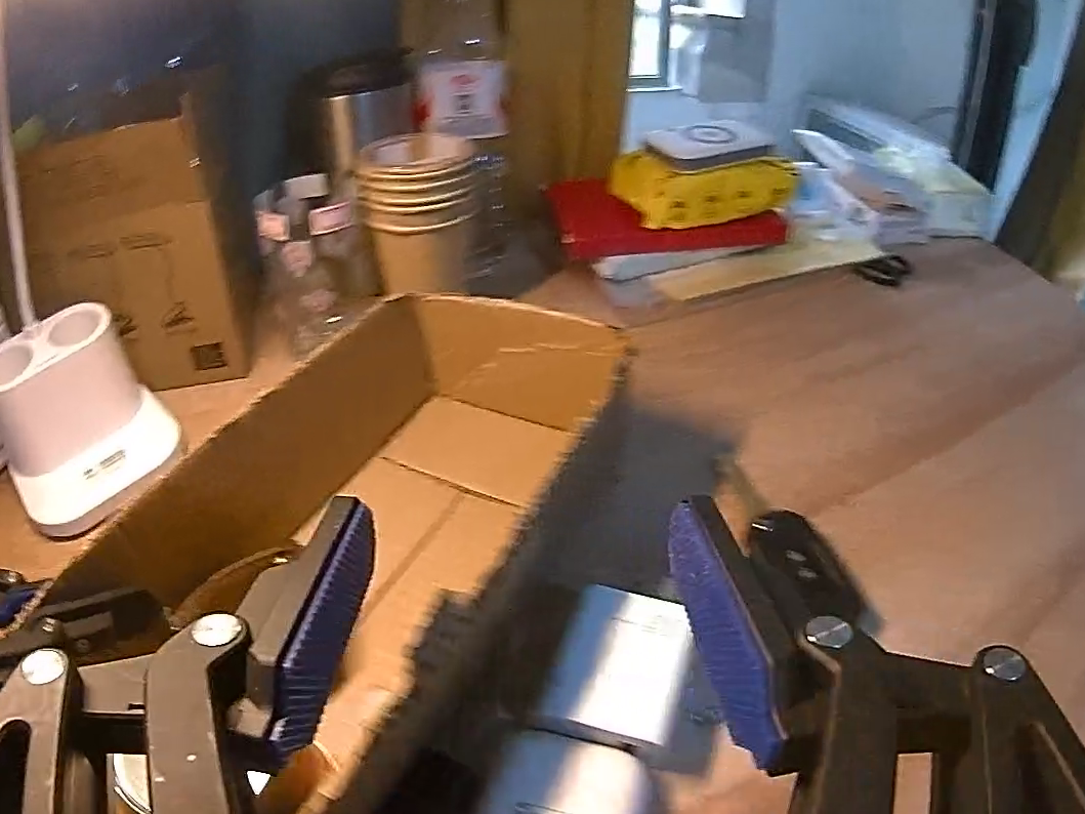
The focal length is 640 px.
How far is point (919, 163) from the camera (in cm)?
52.1
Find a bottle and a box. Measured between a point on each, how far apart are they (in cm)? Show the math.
Bottle: pixel (459, 74), depth ≈ 39.0 cm
Box: pixel (129, 208), depth ≈ 29.0 cm
Gap across the image ≈ 20.0 cm
Depth gap = 39.0 - 29.0 = 10.0 cm
Total distance = sqrt(gap across the image^2 + depth gap^2) = sqrt(20.0^2 + 10.0^2) = 22.4 cm
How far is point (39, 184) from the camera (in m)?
0.255
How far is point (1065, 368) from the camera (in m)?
0.345
